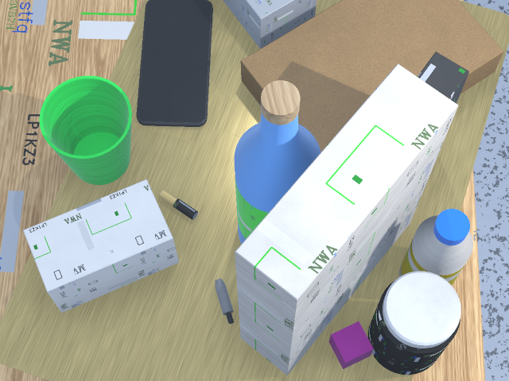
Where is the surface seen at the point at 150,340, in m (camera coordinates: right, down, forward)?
(-0.104, 0.150, 1.001)

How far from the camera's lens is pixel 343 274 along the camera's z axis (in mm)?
860

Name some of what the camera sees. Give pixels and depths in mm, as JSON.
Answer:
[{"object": "battery", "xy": [178, 204], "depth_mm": 1045}, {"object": "bottle", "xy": [440, 246], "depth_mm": 896}]

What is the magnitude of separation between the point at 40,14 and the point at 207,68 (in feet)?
0.674

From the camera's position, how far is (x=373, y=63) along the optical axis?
1065 millimetres

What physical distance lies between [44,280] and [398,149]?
37.1 centimetres

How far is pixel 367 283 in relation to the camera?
1.023 metres

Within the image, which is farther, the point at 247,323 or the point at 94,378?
the point at 94,378

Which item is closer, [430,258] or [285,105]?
[285,105]

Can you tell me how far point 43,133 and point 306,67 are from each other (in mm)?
285

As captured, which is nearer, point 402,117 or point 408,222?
point 402,117

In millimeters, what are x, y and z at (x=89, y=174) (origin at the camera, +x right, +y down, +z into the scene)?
(-168, -17, 1022)

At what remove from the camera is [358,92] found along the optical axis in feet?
3.451

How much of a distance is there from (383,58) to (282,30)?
0.123m

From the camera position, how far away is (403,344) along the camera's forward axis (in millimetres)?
894

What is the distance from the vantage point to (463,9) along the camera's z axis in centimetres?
108.9

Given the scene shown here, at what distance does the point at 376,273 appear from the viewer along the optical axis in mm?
1027

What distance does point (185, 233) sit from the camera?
104.4 cm
